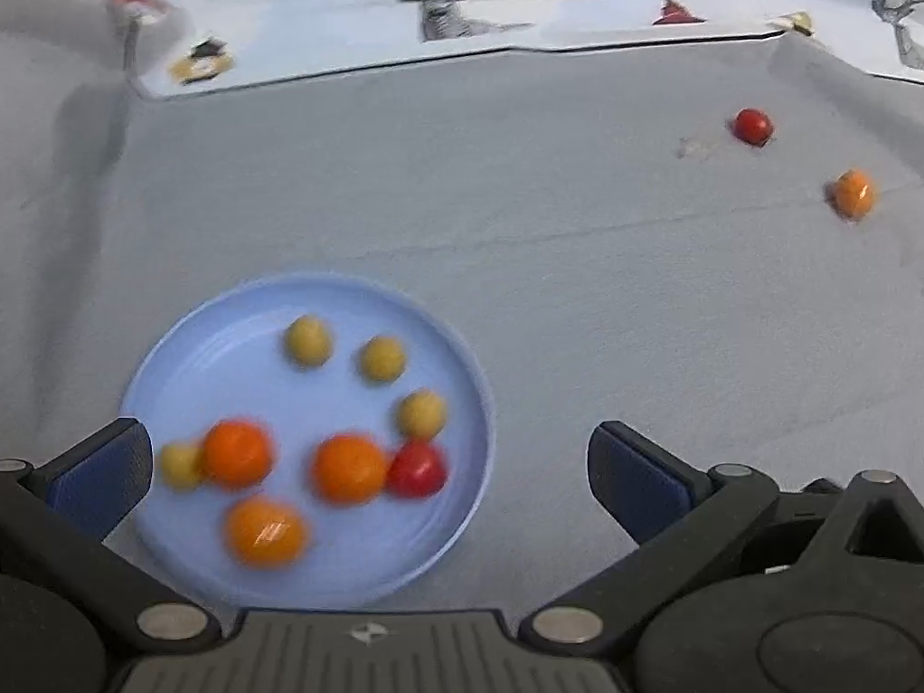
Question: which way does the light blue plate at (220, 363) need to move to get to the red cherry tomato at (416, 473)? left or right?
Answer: right

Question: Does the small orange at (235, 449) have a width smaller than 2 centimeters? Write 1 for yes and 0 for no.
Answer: 0

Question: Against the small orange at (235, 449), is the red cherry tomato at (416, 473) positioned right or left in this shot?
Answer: right

